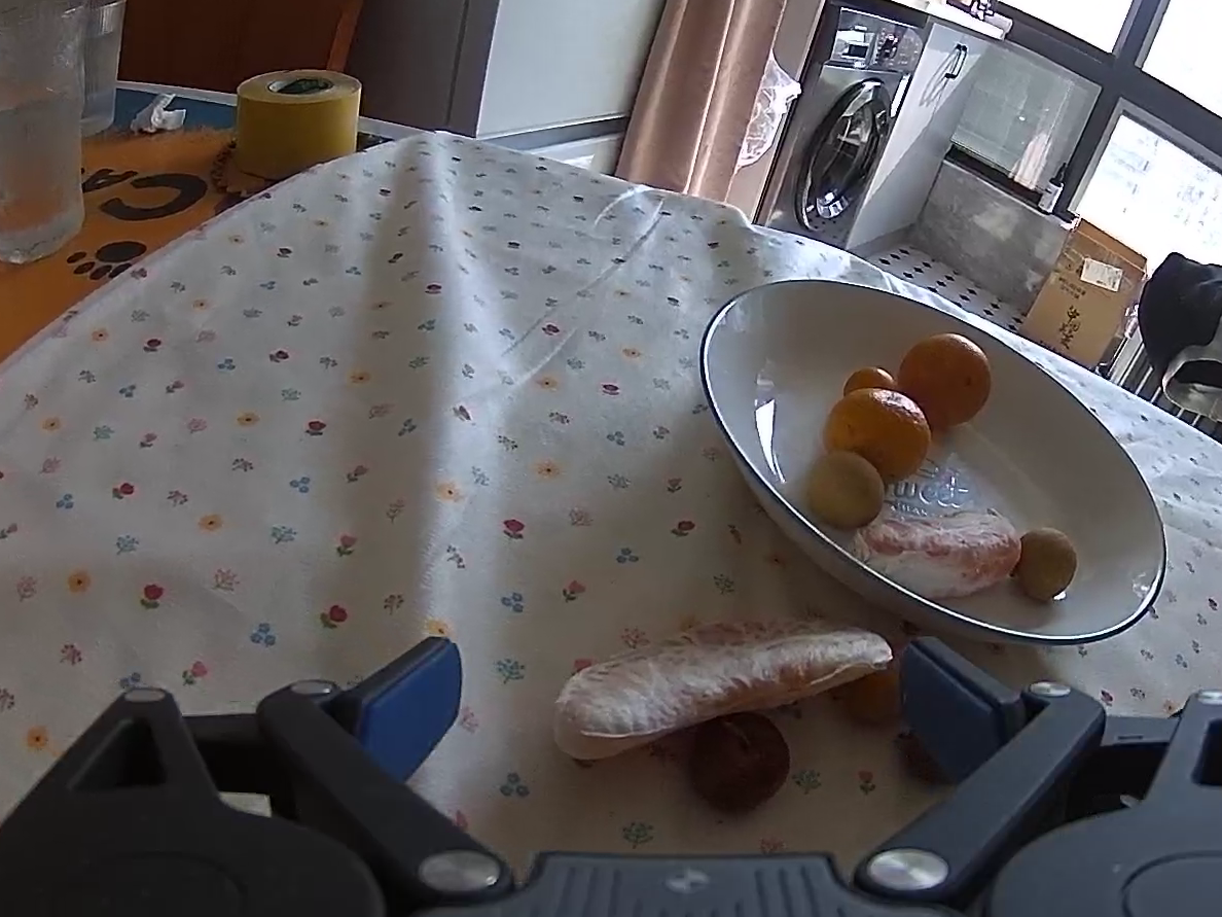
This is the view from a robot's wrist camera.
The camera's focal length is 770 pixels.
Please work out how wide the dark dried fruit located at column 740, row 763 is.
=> To grasp the dark dried fruit located at column 740, row 763, the gripper must open about 2.7 centimetres.
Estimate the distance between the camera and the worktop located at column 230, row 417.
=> From the look of it, the worktop located at column 230, row 417 is 23.7 centimetres from the camera.
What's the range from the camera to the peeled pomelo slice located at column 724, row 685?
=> From the viewpoint of this photo, the peeled pomelo slice located at column 724, row 685 is 18.3 centimetres away.
